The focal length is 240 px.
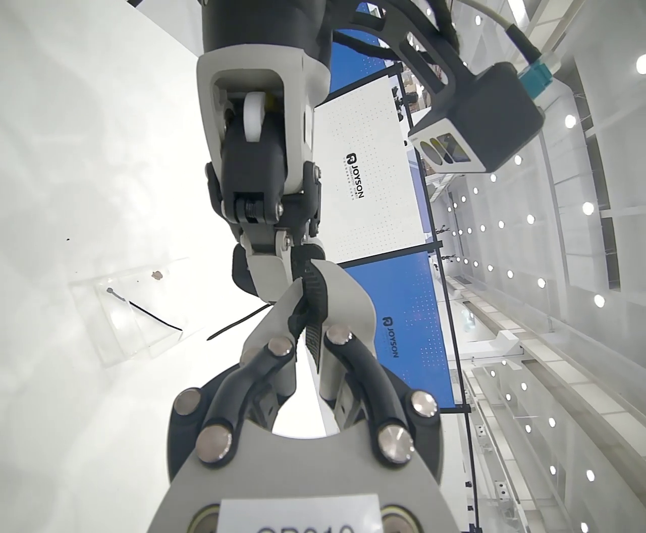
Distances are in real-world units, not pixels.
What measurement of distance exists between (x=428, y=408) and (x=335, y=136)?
2.171 meters

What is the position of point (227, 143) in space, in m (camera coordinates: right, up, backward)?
(-0.035, 0.049, -0.096)

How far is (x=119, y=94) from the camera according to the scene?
30.2 centimetres

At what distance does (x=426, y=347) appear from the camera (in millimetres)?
2044

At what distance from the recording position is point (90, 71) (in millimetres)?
269

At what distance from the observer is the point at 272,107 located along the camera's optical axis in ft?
0.320

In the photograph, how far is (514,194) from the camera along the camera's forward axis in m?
4.356

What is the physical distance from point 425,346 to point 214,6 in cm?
232.0

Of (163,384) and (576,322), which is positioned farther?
(576,322)

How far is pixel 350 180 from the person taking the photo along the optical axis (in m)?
1.945

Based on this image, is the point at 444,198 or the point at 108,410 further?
the point at 444,198

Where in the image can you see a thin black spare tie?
(150, 315)

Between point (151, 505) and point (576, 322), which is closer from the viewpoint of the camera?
point (151, 505)

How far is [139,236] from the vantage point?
0.305 m

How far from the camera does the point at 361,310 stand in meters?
0.092

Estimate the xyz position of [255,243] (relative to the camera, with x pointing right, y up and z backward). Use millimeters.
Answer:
(-29, 11, -118)

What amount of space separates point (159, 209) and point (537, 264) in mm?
5524

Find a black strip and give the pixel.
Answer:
(237,322)

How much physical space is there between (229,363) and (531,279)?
559.3cm
